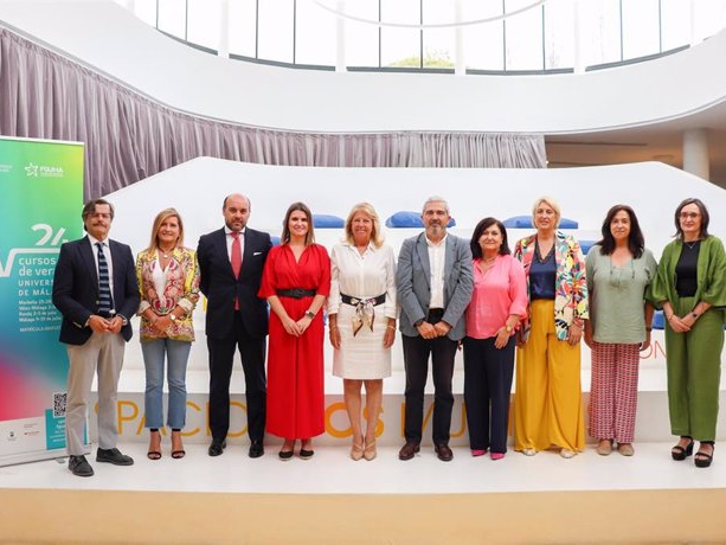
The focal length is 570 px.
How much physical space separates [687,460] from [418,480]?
1.59 m

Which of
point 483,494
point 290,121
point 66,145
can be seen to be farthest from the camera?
point 290,121

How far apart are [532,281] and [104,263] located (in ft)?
7.93

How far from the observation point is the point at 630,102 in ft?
32.6

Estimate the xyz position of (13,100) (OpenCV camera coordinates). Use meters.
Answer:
(-3.79, -1.87, 6.09)

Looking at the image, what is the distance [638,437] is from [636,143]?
9.35 meters

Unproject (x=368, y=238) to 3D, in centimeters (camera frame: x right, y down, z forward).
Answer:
(3, -19, 329)

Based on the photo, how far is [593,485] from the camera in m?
2.89

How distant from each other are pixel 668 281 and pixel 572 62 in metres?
8.93

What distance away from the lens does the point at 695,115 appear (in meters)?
9.42

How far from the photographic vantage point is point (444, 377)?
325cm

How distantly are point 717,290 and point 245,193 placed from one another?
6340 mm

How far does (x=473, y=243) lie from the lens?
3436 millimetres

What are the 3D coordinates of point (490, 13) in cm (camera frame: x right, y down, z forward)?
(251, -509, 1132)

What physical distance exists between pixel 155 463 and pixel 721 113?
9925 mm

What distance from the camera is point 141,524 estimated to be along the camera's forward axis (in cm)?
275

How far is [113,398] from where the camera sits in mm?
3157

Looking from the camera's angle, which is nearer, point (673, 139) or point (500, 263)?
point (500, 263)

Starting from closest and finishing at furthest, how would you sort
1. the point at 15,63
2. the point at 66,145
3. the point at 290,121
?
1. the point at 66,145
2. the point at 15,63
3. the point at 290,121

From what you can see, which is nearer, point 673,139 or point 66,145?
point 66,145

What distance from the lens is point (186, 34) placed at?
969 cm

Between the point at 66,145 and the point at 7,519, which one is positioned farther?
the point at 66,145

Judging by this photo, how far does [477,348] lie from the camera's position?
3.30 meters
